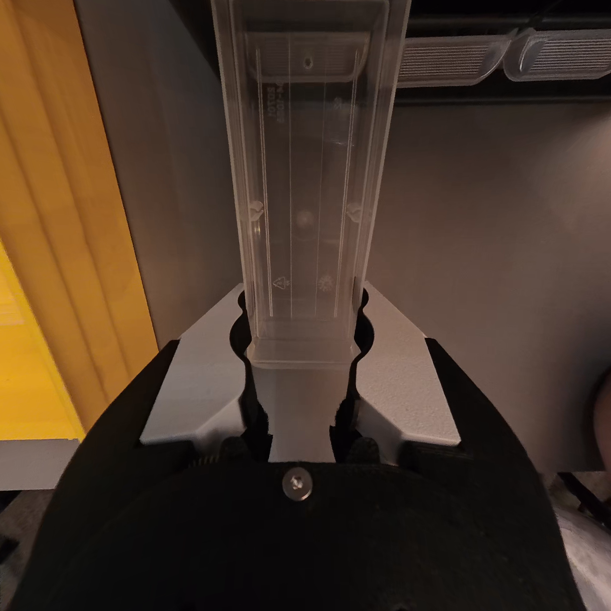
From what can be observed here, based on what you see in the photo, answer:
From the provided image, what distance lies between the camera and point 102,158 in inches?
6.25

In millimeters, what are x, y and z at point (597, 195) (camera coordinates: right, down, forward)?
(215, -81, 189)

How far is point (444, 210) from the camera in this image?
0.190 m

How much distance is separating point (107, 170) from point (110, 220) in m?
0.032

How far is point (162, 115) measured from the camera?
0.162 metres

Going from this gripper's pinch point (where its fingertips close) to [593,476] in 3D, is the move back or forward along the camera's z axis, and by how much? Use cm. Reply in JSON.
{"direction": "forward", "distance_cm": 126.5}

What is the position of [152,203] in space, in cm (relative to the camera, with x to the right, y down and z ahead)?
(-10.8, -7.2, 18.1)

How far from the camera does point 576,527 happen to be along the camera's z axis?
0.366 metres

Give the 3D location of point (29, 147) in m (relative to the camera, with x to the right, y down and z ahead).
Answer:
(-0.116, -0.066, 0.108)

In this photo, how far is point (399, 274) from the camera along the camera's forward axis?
0.208 m

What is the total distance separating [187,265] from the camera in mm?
199

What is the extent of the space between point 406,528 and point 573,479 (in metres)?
0.960

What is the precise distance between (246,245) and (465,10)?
126mm

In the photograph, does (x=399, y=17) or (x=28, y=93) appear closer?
(x=399, y=17)

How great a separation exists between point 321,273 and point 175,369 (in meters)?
0.092

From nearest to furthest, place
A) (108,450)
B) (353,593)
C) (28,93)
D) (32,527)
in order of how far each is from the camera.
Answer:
(353,593) < (108,450) < (28,93) < (32,527)

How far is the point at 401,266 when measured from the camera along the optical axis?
20.6 cm

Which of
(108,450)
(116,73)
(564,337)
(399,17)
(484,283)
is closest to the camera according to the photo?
(108,450)

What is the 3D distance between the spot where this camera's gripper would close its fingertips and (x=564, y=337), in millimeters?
257

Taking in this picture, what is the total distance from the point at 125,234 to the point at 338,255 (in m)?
0.151

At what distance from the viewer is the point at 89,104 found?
0.149 meters

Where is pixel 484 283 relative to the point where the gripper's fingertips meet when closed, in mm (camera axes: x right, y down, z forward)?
(149, -4, 60)

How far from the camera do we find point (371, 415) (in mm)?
68

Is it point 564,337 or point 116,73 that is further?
point 564,337

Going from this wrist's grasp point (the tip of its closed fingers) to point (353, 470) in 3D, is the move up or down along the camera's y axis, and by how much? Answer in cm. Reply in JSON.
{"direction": "down", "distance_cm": 4.8}

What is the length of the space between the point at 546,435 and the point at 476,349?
15.7 cm

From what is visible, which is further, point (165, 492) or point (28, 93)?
point (28, 93)
